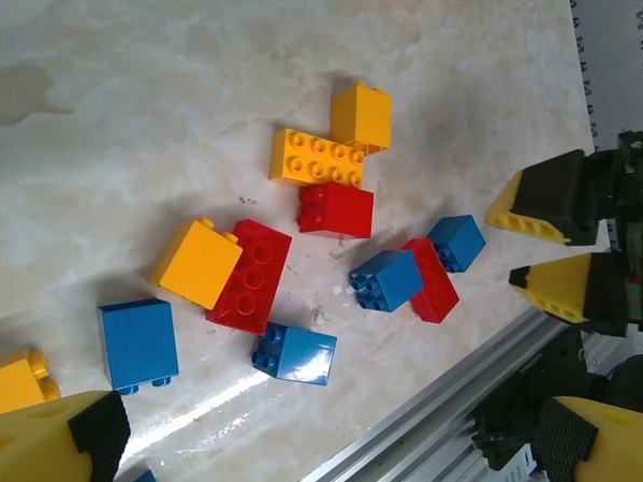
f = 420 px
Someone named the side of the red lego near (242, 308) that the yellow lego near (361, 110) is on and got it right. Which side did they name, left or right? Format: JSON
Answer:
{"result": "right"}
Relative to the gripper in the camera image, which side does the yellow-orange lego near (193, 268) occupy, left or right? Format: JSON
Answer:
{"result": "left"}
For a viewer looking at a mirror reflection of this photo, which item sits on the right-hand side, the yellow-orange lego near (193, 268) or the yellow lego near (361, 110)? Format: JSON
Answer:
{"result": "the yellow-orange lego"}
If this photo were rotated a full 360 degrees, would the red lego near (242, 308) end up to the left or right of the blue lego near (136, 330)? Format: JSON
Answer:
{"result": "right"}
